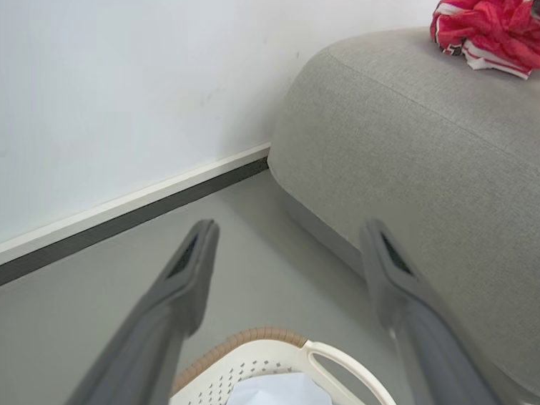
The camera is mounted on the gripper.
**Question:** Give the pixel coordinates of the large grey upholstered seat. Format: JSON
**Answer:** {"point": [502, 179]}

